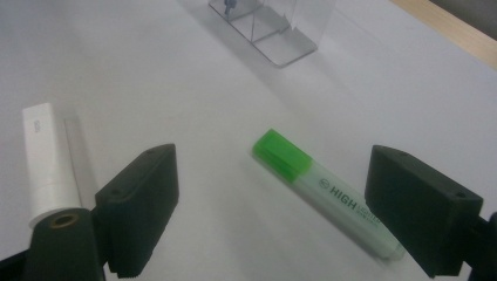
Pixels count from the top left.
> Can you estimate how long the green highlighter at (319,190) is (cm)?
It's 12.2 cm long.
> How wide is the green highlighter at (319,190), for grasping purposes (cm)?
Close to 2.7 cm.
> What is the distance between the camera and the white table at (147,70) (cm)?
Approximately 23.3 cm.
